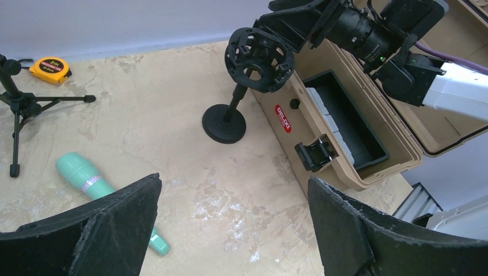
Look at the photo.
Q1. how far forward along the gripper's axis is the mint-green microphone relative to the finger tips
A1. 15.2 centimeters

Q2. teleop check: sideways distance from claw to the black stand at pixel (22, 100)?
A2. 36.0 centimeters left

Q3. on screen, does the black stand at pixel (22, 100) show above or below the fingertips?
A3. Above

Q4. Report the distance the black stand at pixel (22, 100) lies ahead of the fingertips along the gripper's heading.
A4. 23.6 centimeters

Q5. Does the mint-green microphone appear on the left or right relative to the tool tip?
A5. Left

